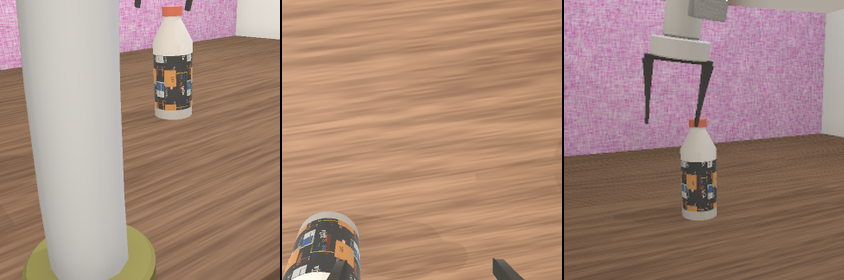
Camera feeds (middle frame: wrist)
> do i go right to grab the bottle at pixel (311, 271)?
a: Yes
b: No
b
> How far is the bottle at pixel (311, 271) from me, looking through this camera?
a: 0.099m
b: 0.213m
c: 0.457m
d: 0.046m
b
